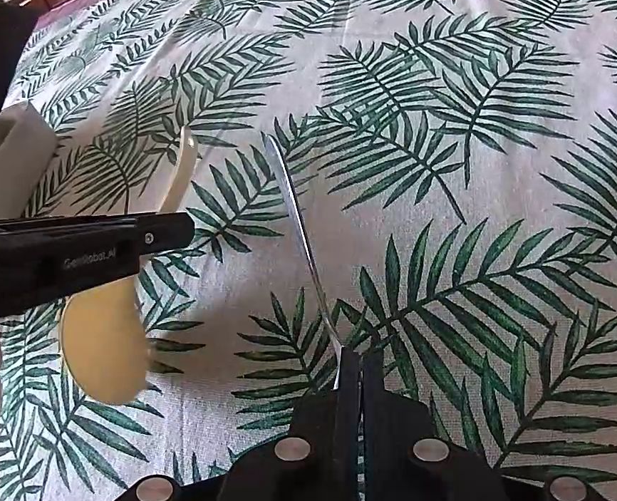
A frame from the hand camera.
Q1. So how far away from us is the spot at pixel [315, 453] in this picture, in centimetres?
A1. Around 8.1 centimetres

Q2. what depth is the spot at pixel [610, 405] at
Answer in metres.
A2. Around 0.135 metres

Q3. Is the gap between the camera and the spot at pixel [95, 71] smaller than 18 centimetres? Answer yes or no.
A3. No

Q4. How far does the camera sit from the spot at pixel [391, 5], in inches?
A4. Around 13.2 inches

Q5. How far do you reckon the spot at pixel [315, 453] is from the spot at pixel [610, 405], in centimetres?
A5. Around 13.1 centimetres

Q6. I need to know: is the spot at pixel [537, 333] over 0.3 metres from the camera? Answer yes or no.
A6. No

